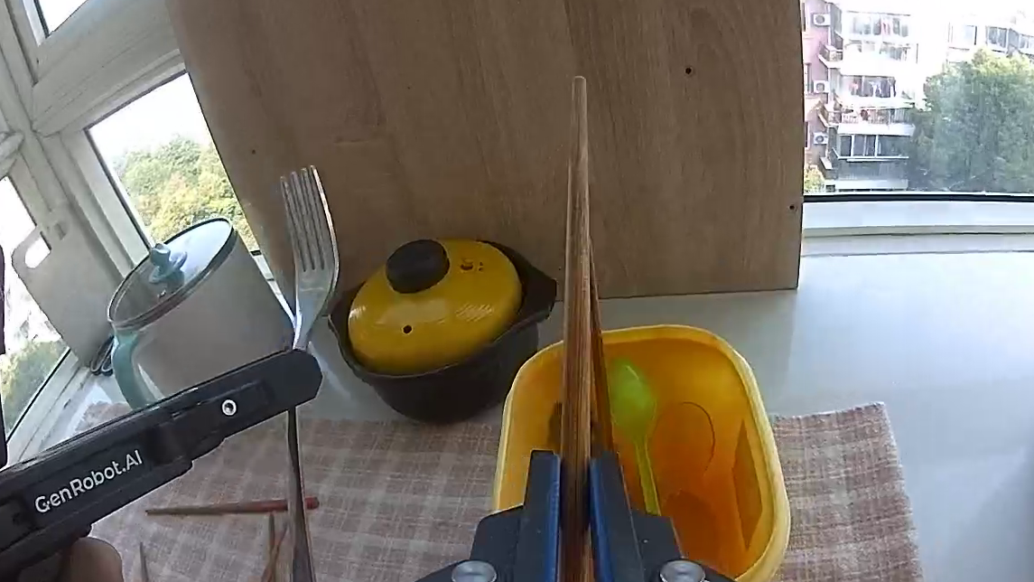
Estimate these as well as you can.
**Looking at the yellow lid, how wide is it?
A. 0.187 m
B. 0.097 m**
B. 0.097 m

